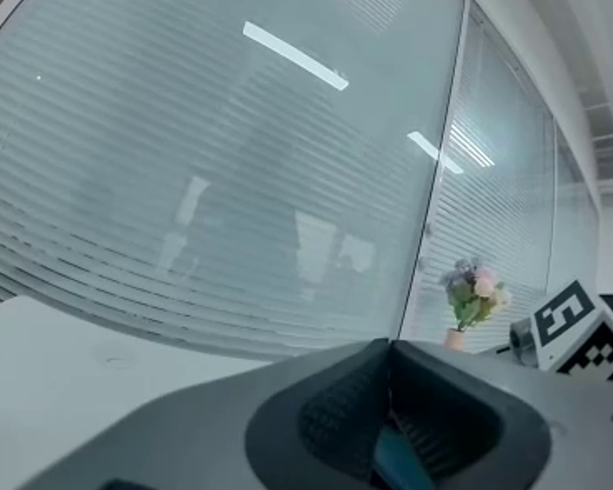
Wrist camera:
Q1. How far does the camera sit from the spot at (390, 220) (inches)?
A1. 23.2 in

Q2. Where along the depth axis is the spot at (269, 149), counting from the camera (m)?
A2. 0.486 m

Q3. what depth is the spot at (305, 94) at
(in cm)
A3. 49.9 cm

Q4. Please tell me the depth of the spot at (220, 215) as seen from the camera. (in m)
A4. 0.468 m

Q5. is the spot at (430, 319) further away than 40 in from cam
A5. no

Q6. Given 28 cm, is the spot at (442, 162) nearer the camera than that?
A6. no

